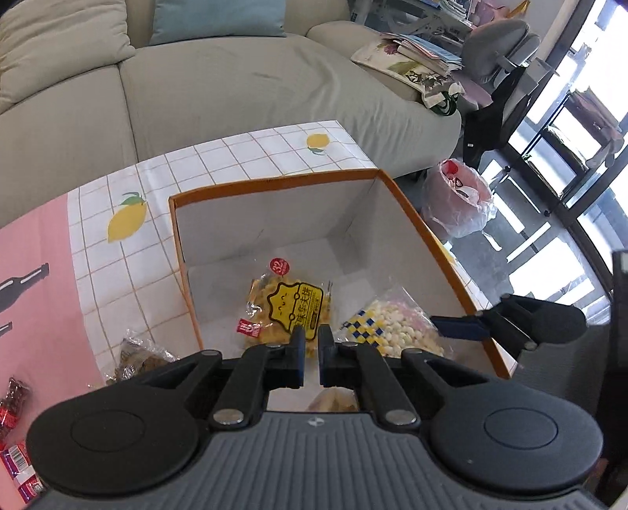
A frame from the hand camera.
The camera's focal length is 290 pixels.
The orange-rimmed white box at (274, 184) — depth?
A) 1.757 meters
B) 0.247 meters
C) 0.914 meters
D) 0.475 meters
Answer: B) 0.247 meters
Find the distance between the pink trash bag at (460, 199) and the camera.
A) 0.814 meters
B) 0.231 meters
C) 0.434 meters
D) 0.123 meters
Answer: A) 0.814 meters
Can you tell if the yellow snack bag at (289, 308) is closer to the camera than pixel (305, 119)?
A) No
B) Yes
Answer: B) Yes
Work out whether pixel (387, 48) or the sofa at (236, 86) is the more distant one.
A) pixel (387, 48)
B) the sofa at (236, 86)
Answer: A) pixel (387, 48)
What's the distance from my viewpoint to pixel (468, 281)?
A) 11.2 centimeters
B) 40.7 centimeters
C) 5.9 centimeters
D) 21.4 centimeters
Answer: B) 40.7 centimeters
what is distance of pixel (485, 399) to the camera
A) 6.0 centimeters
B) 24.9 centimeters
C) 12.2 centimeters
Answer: A) 6.0 centimeters
